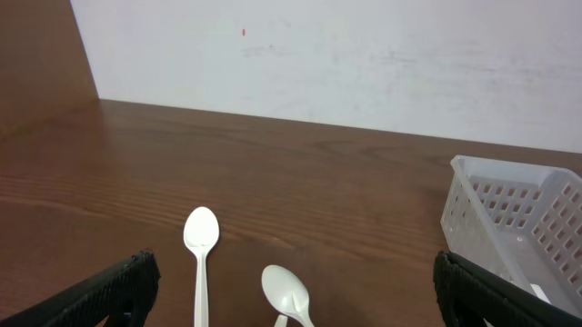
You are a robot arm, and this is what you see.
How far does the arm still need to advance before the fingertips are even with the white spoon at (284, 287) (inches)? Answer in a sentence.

In the pointing direction, the distance still to close between the jaws and the white spoon at (284, 287) is 5 in.

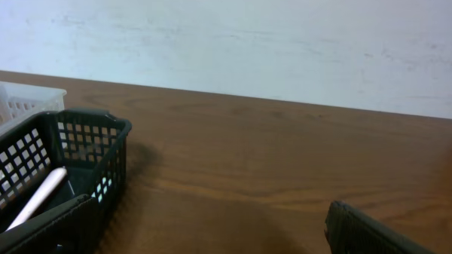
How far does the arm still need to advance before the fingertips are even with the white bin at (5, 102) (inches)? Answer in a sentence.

In the pointing direction, the distance still to close between the jaws and the white bin at (5, 102) is 11 in.

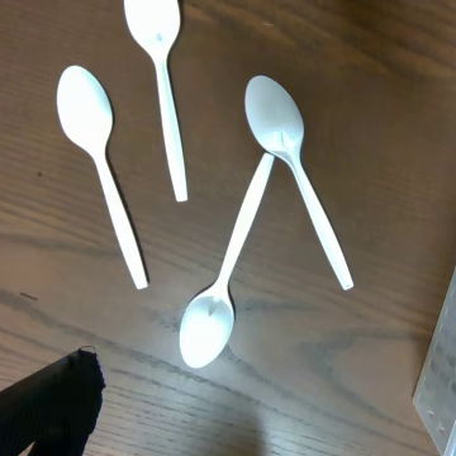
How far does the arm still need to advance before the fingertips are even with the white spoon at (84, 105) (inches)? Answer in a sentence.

In the pointing direction, the distance still to close between the jaws and the white spoon at (84, 105) is 9 in.

